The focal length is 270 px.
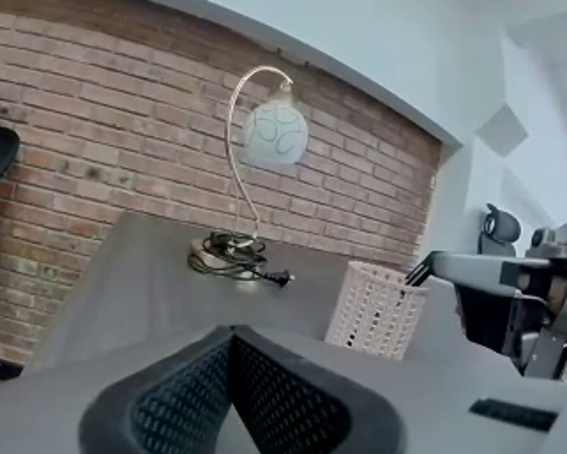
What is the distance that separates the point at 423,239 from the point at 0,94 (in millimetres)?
1889

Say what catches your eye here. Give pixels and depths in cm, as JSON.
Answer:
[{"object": "holder", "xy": [377, 310], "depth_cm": 25.2}]

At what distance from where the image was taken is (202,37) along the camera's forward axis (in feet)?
2.346

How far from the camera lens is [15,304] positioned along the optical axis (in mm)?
594

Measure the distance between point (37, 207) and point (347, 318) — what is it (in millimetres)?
855

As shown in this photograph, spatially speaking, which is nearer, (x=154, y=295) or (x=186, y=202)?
(x=154, y=295)

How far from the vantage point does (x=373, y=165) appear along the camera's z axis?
1.151 metres

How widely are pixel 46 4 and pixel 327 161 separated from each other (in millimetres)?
1154

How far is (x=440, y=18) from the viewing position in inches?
41.96

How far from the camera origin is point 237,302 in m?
0.359

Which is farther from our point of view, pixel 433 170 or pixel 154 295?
pixel 433 170

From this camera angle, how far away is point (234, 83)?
80.0 cm

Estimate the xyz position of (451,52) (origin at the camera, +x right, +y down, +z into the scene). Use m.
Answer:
(0.904, -0.848, 1.128)

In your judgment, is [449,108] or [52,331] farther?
[449,108]

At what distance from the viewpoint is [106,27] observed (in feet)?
1.853

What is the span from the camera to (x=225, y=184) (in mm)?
854

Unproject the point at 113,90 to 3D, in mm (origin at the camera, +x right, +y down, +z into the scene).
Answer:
(-499, -406, 626)

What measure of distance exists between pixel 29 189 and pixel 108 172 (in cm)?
25.9
